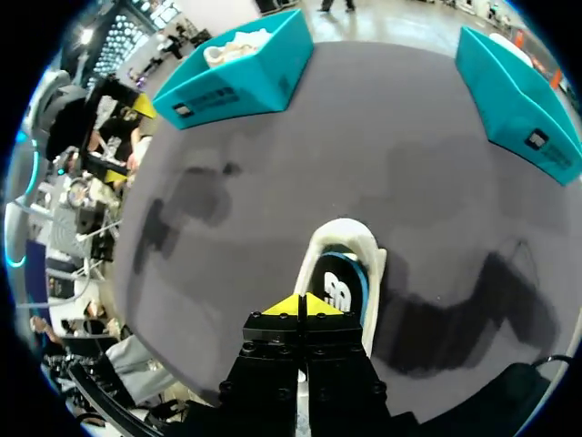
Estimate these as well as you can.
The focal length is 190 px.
Question: Compare the depth of the shoe at (362,272) and the spot at pixel (285,264); which is closer to the camera?
Answer: The shoe at (362,272).

Question: Compare the depth of the spot at pixel (236,167) and the spot at pixel (363,244); which is closer to the camera?
Answer: The spot at pixel (363,244).

Question: Compare the depth of the spot at pixel (353,68) and the spot at pixel (423,87); which is closer to the camera?
Answer: The spot at pixel (423,87).

